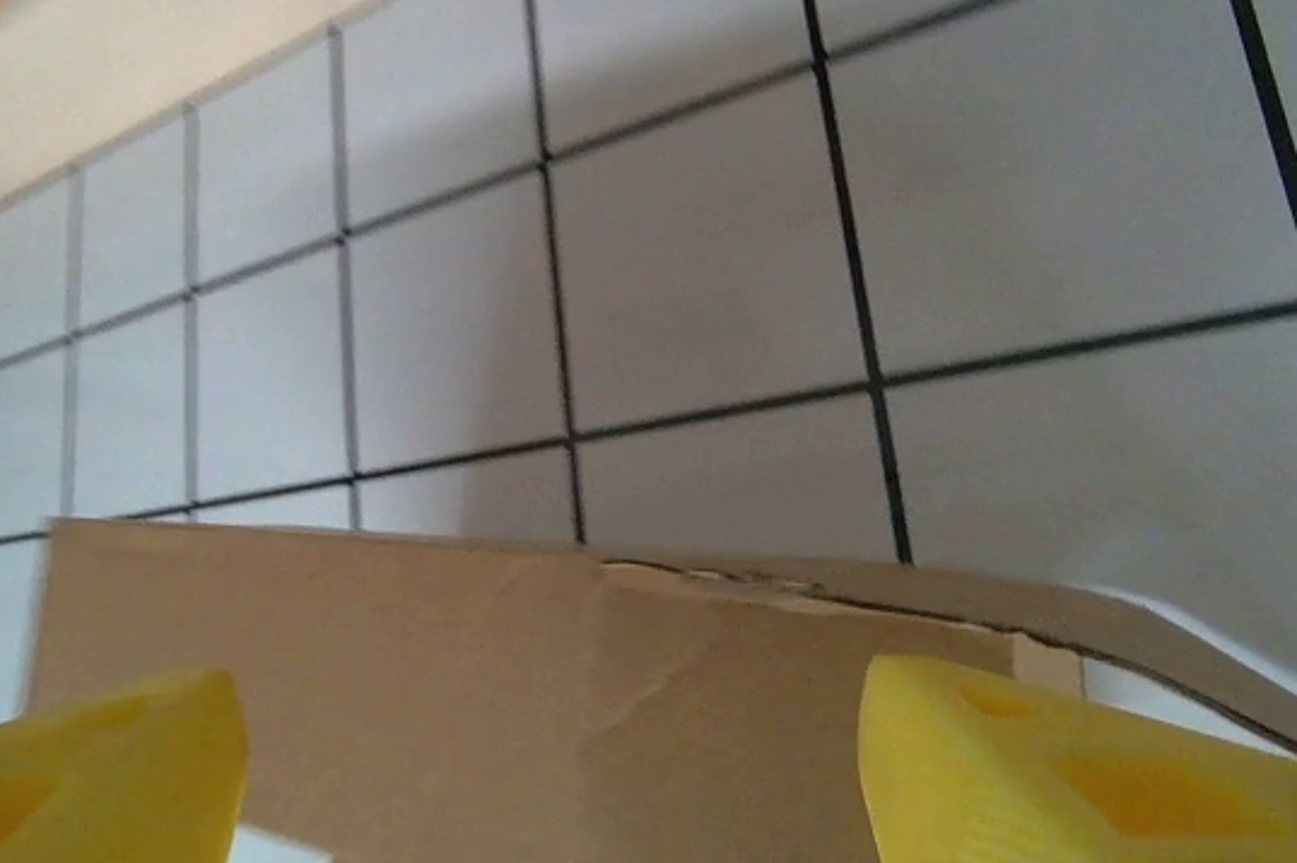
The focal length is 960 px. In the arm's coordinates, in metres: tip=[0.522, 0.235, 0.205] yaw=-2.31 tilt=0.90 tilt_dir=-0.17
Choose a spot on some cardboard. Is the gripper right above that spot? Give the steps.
Cardboard: at (517, 738)
Going straight down, the gripper lands at: (722, 683)
Gap right in the picture ≈ -0.031 m
Gap up in the picture ≈ -0.008 m
Picture right, in the arm's axes = (cos(yaw), sin(yaw)) = (cos(-2.31), sin(-2.31)) = (-0.674, -0.739)
Picture up, in the arm's axes = (-sin(yaw), cos(yaw)) = (0.739, -0.674)
Move = gap right * picture right + gap up * picture up = -0.031 * (-0.674, -0.739) + (-0.008) * (0.739, -0.674) = (0.015, 0.028) m
Target = tip + move = (0.522, 0.235) + (0.015, 0.028) = (0.537, 0.263) m
Length of the move = sqrt(0.015^2 + 0.028^2) = 0.032 m
Lined up (within 0.02 m)? 0.032 >= 0.02, so no
